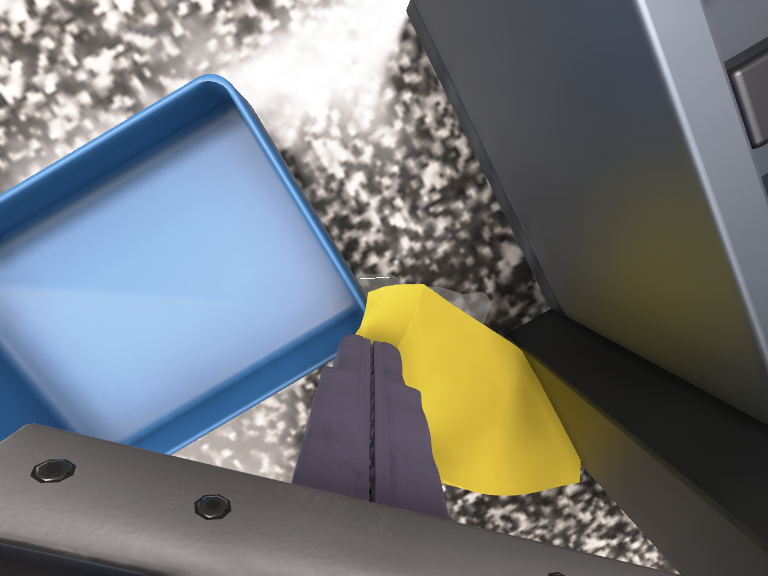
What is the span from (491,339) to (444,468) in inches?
2.67

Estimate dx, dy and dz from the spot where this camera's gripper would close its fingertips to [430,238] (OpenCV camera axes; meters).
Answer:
(0.034, -0.059, 0.074)

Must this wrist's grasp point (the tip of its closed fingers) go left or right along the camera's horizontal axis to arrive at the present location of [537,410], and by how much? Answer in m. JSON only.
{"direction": "right", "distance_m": 0.093}

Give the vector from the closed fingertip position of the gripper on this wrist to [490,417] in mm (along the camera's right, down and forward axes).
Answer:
(60, 33, 45)

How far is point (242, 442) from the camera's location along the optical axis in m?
0.270

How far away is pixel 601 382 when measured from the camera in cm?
19.3

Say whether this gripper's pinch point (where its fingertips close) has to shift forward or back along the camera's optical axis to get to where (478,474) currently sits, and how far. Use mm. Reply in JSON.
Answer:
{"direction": "forward", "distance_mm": 34}

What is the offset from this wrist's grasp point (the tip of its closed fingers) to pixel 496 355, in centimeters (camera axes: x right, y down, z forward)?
(6.5, 0.3, 5.4)

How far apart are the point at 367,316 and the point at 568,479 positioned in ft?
0.531

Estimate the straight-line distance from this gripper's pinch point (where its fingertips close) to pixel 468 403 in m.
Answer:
0.063

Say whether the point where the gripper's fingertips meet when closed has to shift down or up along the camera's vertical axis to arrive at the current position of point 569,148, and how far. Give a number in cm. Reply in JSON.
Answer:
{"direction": "up", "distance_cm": 7.8}

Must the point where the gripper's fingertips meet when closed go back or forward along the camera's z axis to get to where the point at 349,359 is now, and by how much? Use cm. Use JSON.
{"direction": "back", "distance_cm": 3.0}

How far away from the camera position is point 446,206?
25.5 cm

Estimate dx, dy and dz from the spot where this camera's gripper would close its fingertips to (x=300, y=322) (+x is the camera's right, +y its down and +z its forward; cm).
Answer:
(-3.8, -1.2, 7.3)

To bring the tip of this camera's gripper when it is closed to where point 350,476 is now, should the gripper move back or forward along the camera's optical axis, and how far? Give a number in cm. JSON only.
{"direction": "back", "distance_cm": 9.0}

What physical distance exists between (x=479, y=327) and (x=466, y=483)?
2.84 inches

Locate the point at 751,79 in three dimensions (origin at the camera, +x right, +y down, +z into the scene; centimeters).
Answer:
(16.5, -9.4, 20.8)

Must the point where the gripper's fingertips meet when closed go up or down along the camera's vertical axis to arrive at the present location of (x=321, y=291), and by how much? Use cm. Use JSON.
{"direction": "up", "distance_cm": 2.9}

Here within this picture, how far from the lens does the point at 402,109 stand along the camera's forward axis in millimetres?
241

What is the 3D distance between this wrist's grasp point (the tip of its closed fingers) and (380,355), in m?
0.020
